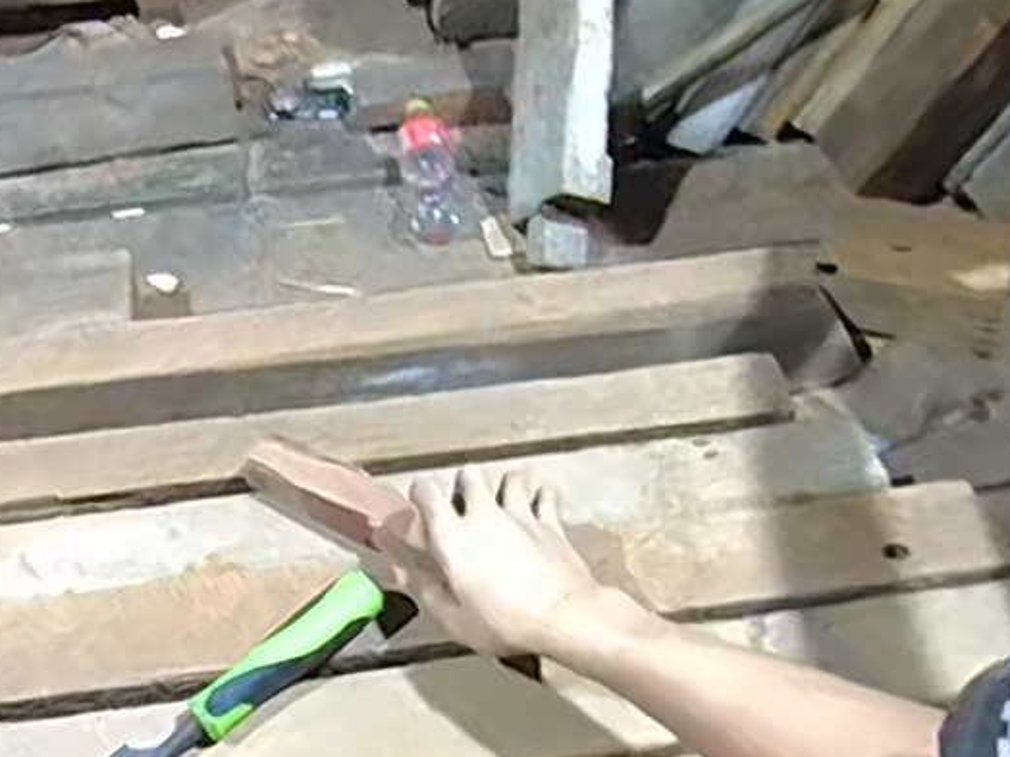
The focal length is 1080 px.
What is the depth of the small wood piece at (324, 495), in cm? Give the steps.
Opposite edges: (247, 453), (386, 523)
Physical size: about 10.6 cm
Size in the image = sqrt((386 - 247)^2 + (523 - 453)^2) = 156 px
Depth = focal length * physical size / size in the image = 1080 * 10.6 / 156 = 73.4 cm
